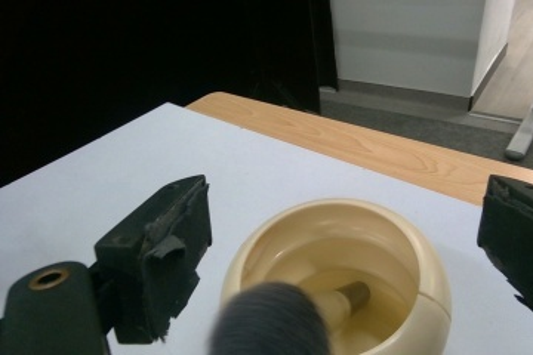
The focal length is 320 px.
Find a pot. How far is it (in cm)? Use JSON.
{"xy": [348, 259], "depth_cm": 19.3}
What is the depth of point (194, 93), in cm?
114.4
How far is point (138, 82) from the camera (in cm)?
94.8
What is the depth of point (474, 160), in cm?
36.5
